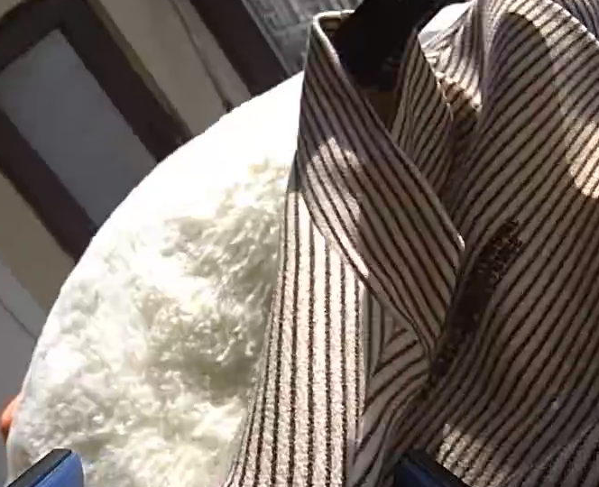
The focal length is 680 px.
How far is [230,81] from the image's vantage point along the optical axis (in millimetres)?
1765

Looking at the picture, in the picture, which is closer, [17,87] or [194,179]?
[194,179]

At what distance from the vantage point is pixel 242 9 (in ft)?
5.526

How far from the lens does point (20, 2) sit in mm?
1430

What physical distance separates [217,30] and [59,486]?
1.712 metres

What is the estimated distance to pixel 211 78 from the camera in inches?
68.52

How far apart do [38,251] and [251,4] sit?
2.739 feet

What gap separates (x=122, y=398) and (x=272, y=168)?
104 millimetres

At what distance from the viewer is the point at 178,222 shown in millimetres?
264

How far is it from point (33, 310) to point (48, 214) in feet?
0.773

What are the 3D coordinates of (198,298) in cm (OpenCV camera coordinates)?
(-3.6, 1.9, 24.0)

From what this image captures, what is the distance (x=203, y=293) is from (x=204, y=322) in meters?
0.012

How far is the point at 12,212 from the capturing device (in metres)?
1.489

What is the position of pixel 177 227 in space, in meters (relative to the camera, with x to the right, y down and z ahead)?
(-0.048, -0.006, 0.262)

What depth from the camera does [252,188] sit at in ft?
0.851

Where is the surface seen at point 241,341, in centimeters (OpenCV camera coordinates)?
(-2.0, 3.3, 22.8)

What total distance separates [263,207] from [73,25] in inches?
57.52

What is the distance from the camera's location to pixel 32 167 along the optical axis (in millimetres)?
1513

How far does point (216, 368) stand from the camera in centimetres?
22.4
